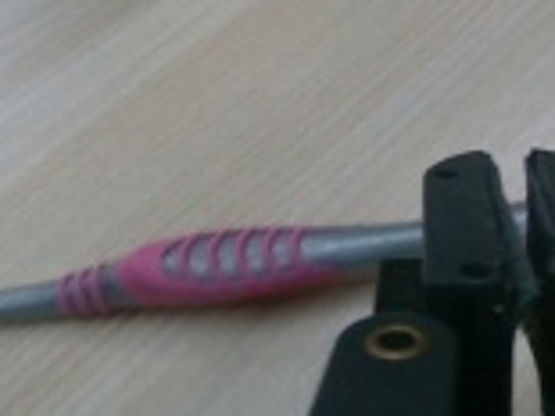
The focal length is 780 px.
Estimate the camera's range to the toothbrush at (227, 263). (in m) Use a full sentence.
The camera depth at the toothbrush at (227, 263) is 0.143 m.

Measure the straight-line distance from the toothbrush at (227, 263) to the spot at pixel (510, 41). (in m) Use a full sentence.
A string stretched from the toothbrush at (227, 263) to the spot at pixel (510, 41) would measure 0.081 m.

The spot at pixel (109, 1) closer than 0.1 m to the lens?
No

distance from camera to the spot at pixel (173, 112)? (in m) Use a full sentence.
The camera sees the spot at pixel (173, 112) at a depth of 0.176 m.

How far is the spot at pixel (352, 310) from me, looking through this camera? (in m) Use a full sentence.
The z-distance from the camera to the spot at pixel (352, 310) is 0.144 m.

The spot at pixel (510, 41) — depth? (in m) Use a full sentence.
Measured from the camera, the spot at pixel (510, 41) is 0.168 m away.

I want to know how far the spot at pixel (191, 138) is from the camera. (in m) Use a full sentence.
Seen from the camera, the spot at pixel (191, 138) lies at a depth of 0.171 m.

